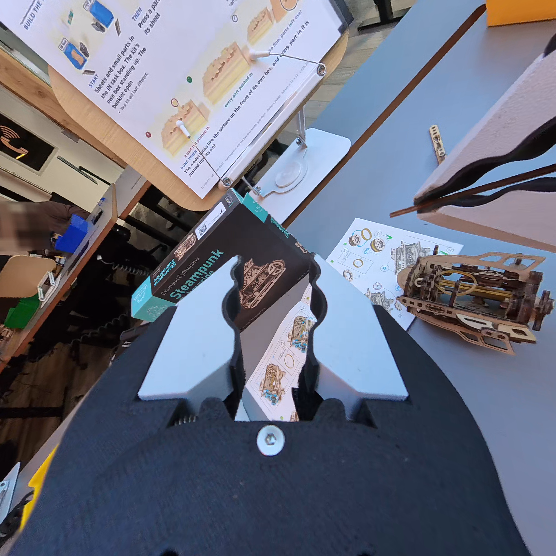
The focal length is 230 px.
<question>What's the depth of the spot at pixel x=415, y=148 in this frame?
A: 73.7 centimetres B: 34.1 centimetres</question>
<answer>B</answer>
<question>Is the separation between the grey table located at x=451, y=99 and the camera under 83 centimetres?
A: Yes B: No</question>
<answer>A</answer>
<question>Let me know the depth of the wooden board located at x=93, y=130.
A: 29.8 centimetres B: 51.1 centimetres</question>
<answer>A</answer>
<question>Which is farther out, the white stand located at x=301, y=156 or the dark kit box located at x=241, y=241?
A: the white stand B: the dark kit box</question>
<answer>A</answer>
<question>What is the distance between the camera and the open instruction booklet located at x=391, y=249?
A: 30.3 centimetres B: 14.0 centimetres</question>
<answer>A</answer>
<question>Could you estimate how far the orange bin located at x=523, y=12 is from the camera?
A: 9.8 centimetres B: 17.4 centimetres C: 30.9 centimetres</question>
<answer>C</answer>
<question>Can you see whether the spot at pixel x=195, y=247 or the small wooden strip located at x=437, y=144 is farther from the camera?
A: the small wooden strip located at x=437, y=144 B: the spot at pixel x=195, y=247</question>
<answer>A</answer>
